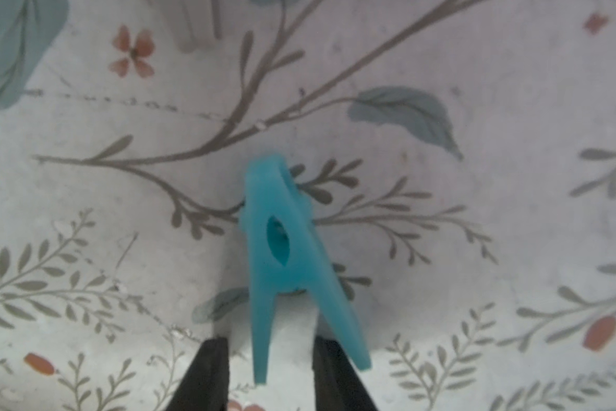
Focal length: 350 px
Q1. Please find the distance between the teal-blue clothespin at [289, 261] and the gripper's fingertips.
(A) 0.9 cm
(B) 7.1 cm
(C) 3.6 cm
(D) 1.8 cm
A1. (C)

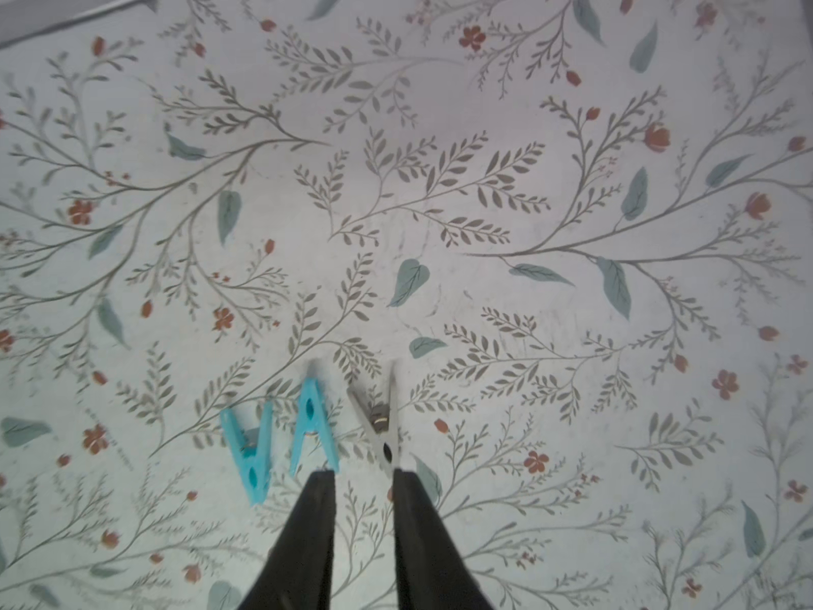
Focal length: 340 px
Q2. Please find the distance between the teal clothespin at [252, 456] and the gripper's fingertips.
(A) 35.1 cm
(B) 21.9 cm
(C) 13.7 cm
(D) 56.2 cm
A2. (C)

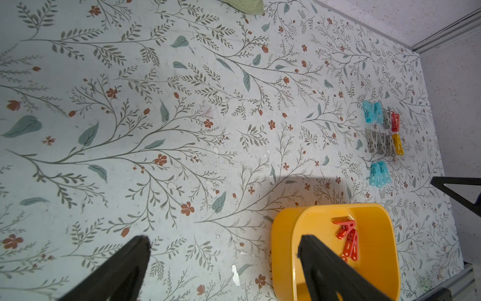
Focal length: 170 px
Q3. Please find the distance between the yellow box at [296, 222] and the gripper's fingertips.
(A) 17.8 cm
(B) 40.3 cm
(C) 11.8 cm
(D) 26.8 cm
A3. (A)

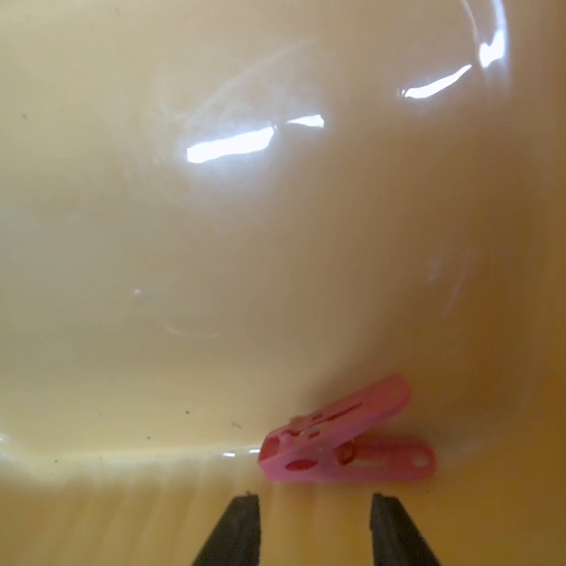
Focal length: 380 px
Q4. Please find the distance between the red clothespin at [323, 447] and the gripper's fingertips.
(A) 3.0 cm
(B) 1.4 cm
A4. (A)

